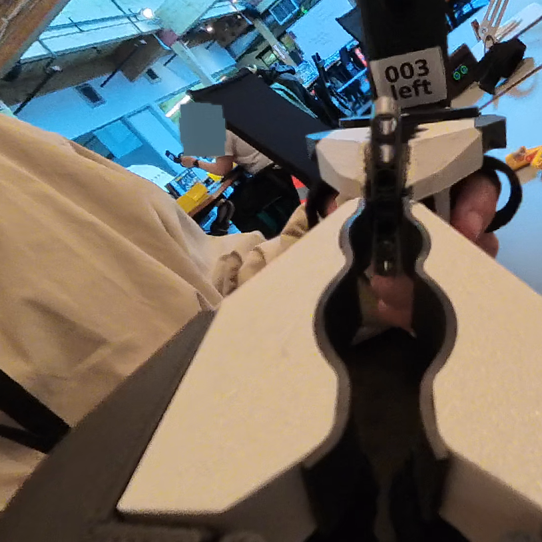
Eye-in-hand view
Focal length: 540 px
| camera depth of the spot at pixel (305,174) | 127 cm |
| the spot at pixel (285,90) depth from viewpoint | 351 cm |
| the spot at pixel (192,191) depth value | 364 cm |
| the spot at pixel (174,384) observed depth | 9 cm |
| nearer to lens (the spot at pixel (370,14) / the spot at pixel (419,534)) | the spot at pixel (419,534) |
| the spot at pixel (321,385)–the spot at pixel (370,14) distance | 24 cm |
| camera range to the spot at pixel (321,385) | 8 cm |
